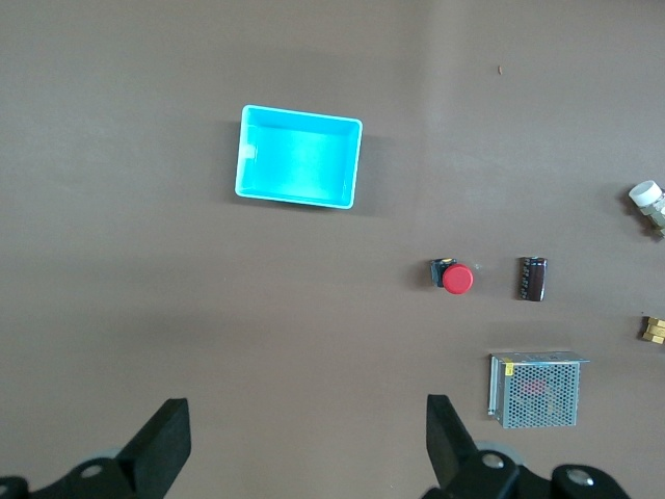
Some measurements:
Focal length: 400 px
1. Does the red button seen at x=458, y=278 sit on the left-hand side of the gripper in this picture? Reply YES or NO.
NO.
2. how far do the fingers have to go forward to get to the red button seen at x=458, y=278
~0.338 m.
